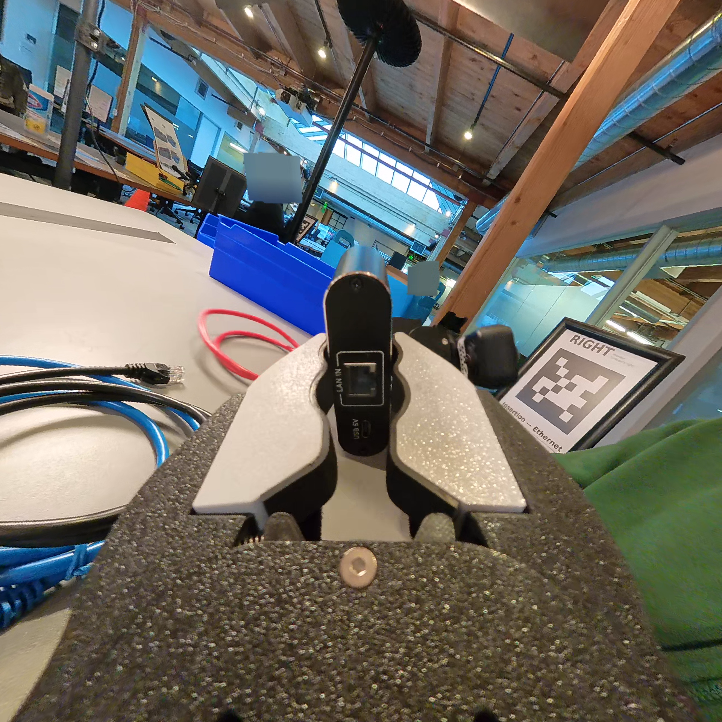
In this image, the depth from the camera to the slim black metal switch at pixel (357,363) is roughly 0.110 meters.
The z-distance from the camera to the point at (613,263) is 3.920 meters.
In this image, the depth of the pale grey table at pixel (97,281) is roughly 0.326 meters.
